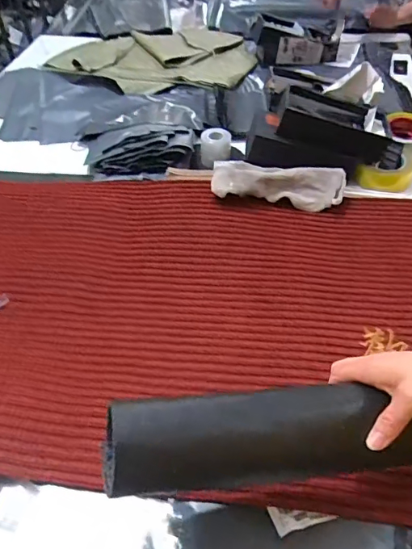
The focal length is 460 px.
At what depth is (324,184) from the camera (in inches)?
35.70

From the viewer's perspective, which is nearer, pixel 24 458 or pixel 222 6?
pixel 24 458

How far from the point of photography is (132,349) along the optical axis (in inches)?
27.77

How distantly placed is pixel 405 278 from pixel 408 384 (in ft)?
1.386

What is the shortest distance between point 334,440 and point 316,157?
67.4 cm

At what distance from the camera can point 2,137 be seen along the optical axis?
1.184 meters

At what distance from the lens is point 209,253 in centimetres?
83.4

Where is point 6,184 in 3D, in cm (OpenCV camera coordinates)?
(-44.2, -19.9, 100.6)

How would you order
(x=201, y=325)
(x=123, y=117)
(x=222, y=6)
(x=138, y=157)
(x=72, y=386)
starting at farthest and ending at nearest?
(x=222, y=6)
(x=123, y=117)
(x=138, y=157)
(x=201, y=325)
(x=72, y=386)

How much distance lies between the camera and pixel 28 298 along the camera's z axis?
2.553ft

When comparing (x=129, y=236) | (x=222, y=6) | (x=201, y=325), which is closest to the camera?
(x=201, y=325)

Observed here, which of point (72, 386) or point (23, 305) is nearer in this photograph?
point (72, 386)

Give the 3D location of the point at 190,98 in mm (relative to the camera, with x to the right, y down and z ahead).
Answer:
(-44, -485, 1259)

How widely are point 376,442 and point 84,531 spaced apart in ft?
1.120

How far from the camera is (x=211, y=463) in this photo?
400 mm

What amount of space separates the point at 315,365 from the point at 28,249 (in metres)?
0.558

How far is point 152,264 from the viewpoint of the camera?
0.825 metres

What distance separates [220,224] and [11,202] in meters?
0.451

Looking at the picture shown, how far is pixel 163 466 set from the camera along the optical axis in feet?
1.269

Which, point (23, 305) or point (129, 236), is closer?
point (23, 305)

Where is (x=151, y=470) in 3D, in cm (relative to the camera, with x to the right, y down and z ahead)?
(-4.5, 16.2, 38.4)

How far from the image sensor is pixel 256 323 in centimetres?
73.6

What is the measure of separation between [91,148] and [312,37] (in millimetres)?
754
